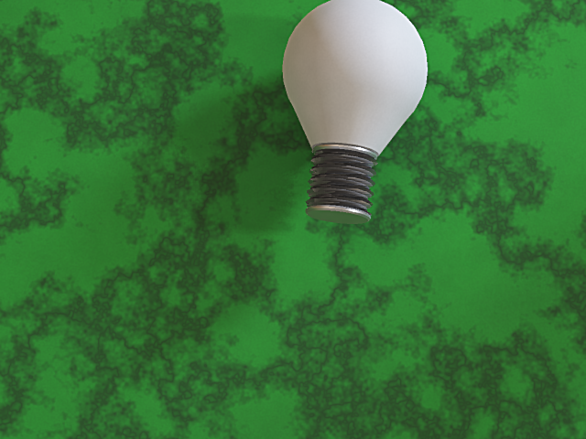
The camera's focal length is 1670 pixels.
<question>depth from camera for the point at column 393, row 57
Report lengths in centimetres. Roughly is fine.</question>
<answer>Maybe 62cm.</answer>
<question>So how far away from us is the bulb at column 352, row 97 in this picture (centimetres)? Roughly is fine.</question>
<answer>It's about 62cm away.</answer>
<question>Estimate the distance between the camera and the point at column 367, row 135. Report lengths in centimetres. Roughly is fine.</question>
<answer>Around 63cm.</answer>
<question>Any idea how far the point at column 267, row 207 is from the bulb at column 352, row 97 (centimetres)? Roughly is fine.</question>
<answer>Around 7cm, point to point.</answer>
